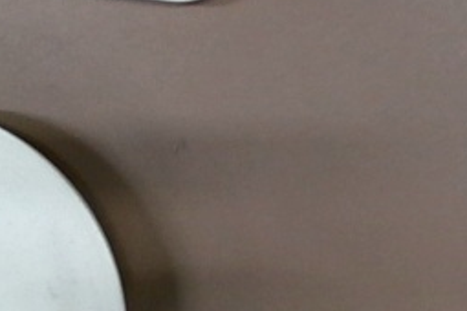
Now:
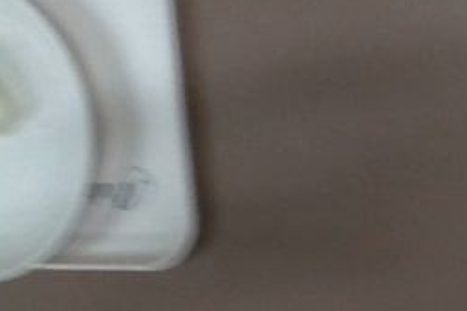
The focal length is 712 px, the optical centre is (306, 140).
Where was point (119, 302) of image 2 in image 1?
[115, 55]
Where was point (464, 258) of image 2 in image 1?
out of view
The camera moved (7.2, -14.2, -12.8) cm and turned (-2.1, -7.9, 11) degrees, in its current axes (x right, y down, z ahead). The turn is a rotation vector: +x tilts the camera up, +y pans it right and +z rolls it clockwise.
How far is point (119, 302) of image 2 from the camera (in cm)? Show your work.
In image 1: (115, 55)
Lens distortion: small
With the camera's turn undone = (115, 55) rotated by (2.1, 7.9, -11) degrees = (201, 59)
Disparity in y = 59 - 302 = -243 px
Pixels from centre = 59 - 140 = -81 px
Depth = (focal length * move down - pixels from centre * move ahead) / disparity = (712 * (-14.2) - (-81) * (-12.8)) / (-243) = (-10110.4 - 1036.8) / (-243) = -11147.2 / (-243) = 45.9 cm
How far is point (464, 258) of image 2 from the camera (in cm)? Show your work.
In image 1: out of view, so can't triangulate
Estimated depth: about 39.6 cm
